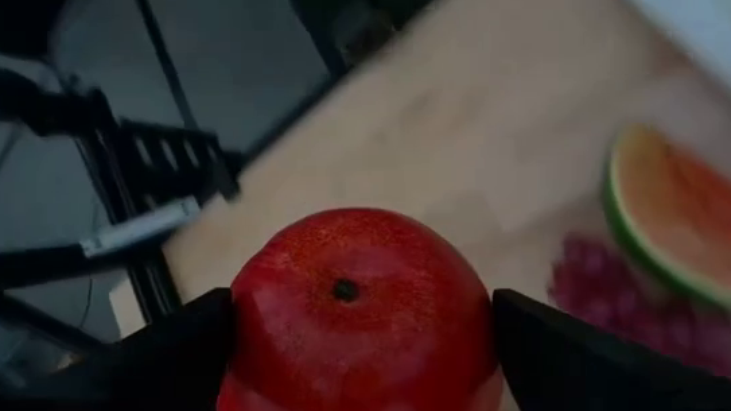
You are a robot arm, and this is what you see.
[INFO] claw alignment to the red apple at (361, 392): left 0.004 m, down 0.004 m
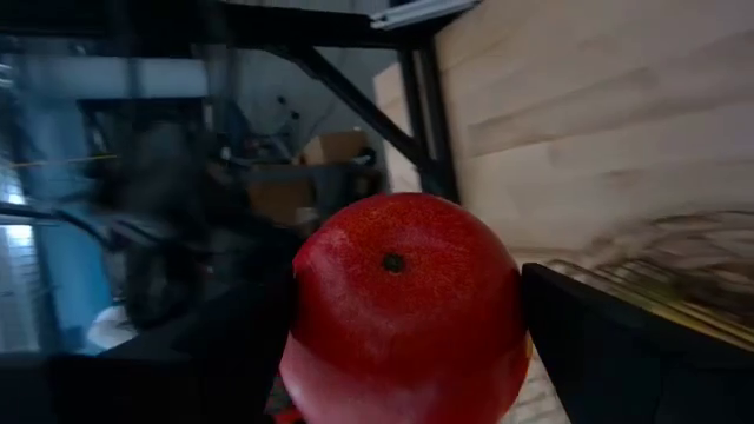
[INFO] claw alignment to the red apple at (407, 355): left 0.004 m, down 0.005 m
